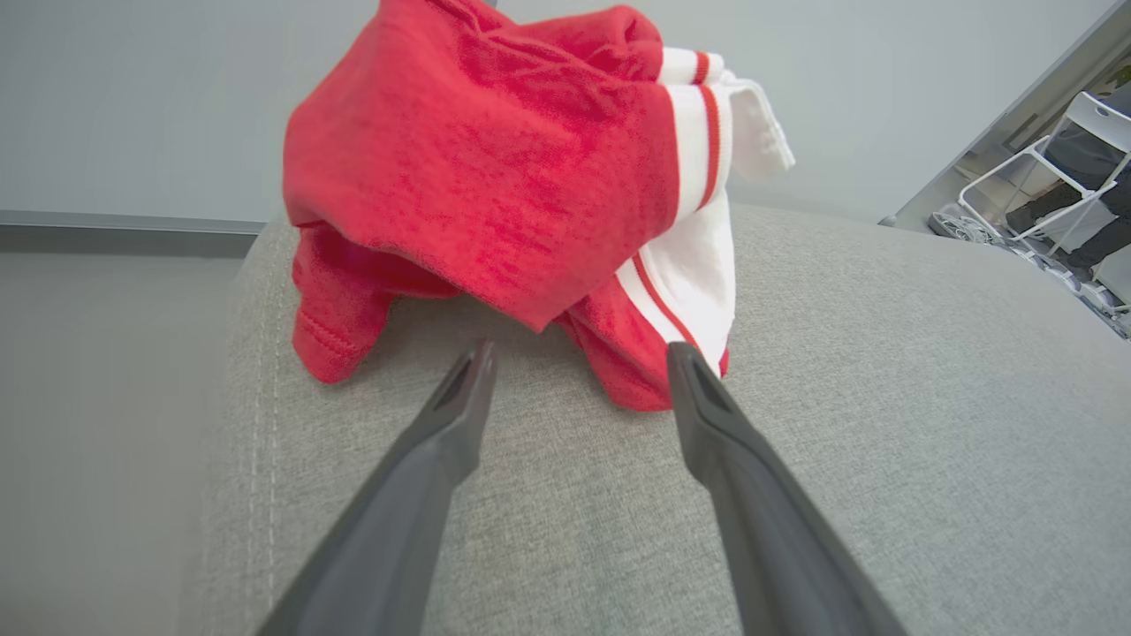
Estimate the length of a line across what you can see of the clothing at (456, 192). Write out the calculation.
True size ≈ 14.3 cm
Endpoints: (284, 177), (728, 217)
Size in pixels = √((728 - 284)² + (217 - 177)²) = 446 px
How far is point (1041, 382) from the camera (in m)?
0.31
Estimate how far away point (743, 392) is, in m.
0.20
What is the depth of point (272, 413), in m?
0.16
